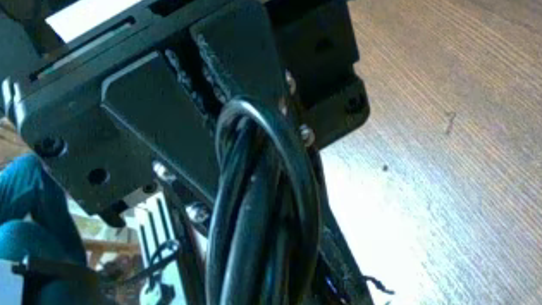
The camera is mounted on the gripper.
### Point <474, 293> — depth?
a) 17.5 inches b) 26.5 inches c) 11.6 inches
c) 11.6 inches

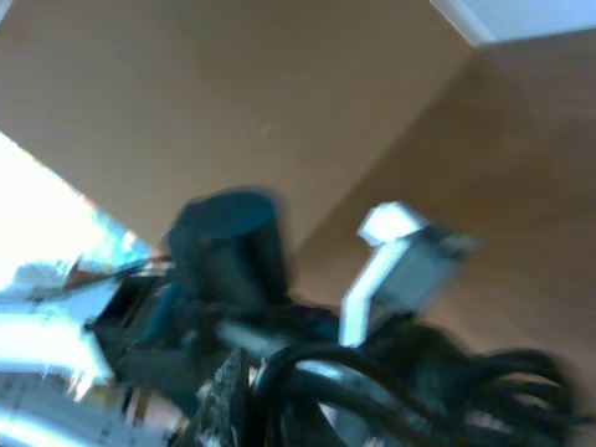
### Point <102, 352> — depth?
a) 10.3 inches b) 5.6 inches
a) 10.3 inches

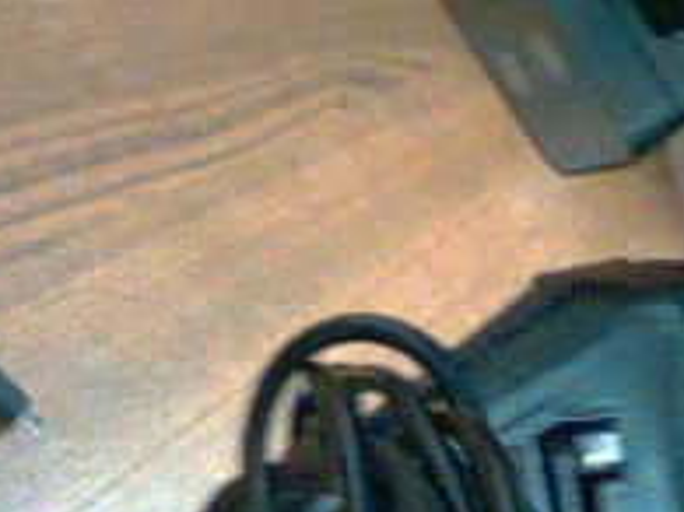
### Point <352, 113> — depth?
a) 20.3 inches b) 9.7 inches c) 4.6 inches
a) 20.3 inches

